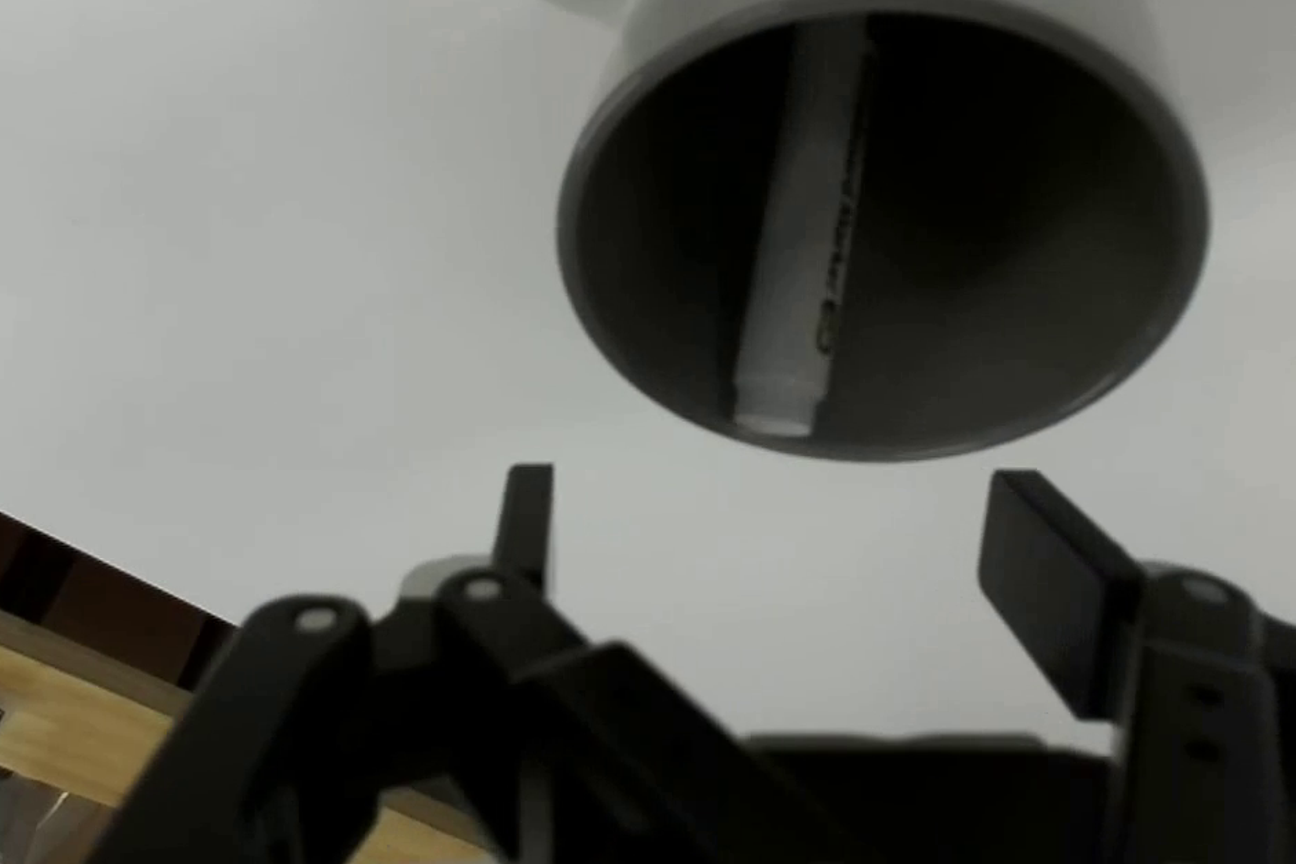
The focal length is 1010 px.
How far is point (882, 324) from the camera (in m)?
0.196
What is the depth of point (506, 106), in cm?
28.5
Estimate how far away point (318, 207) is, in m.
0.331
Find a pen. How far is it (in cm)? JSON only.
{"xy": [806, 228], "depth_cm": 17.5}
